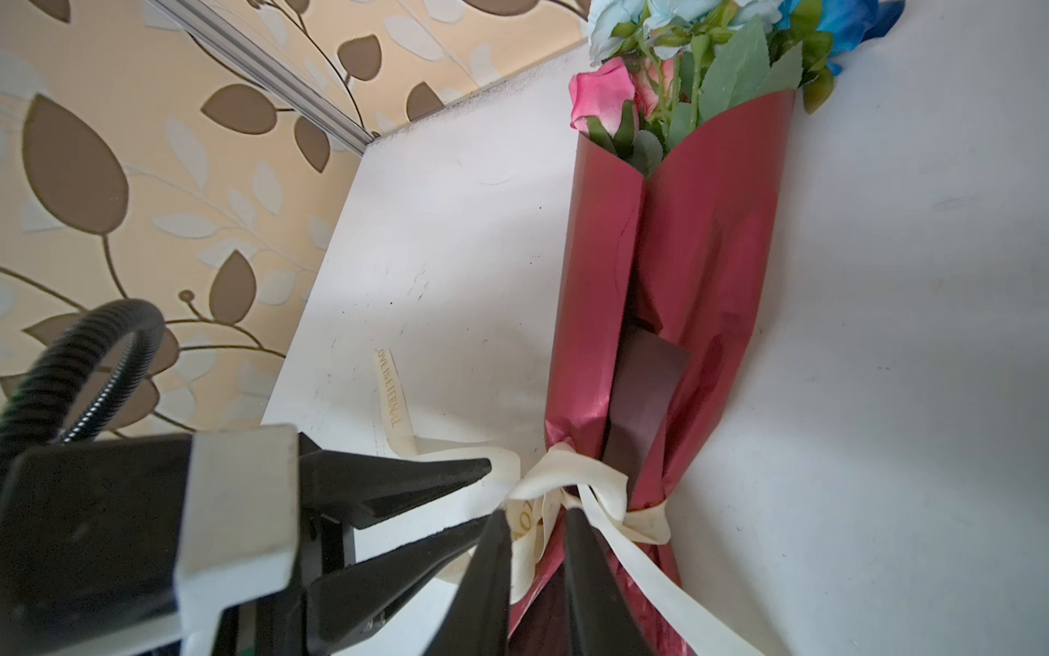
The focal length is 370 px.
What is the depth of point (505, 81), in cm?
46.0
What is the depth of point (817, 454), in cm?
17.5
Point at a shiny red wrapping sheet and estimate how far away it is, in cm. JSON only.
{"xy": [694, 251], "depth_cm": 18.8}
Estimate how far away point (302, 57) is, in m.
0.571
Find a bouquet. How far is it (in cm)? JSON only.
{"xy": [683, 110], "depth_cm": 22.8}
